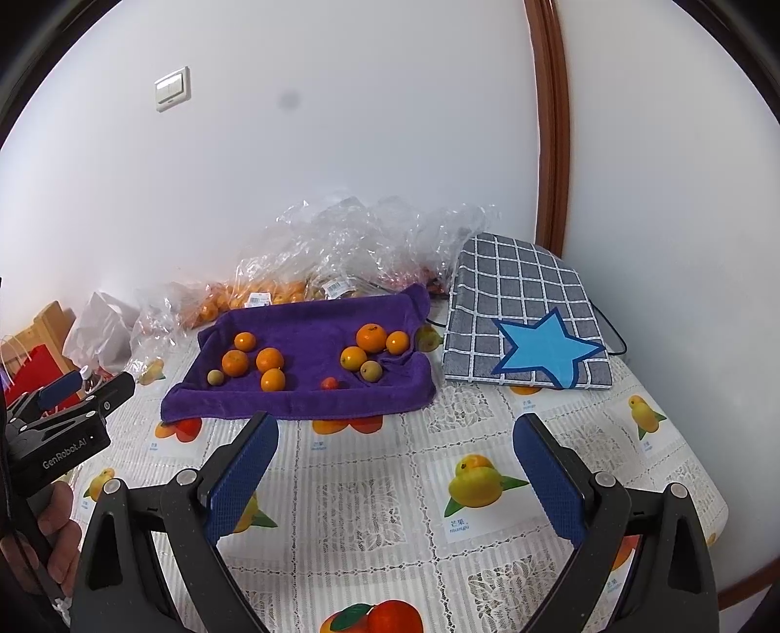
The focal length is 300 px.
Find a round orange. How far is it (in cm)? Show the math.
Position in the image: (372, 337)
Edges: (356, 334), (385, 341)
Span in the image = √((385 − 356)² + (341 − 334)²) = 30 px
Physical span ≈ 4.1 cm
Depth = focal length × physical span / span in the image = 300 × 4.1 / 30 = 41.0 cm
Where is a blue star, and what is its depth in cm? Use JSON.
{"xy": [542, 345], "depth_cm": 37.9}
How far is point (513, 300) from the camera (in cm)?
45.4
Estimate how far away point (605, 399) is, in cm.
31.7
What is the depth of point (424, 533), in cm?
22.1
